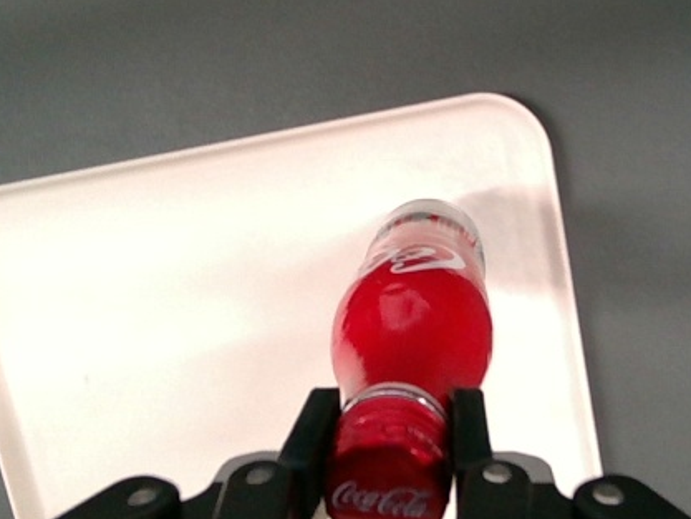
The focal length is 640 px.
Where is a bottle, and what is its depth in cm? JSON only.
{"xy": [413, 325], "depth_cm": 17.1}
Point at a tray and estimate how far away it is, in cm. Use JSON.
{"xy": [144, 300], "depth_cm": 37.8}
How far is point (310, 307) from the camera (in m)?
0.363
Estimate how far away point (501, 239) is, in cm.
33.9
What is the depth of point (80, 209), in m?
0.375
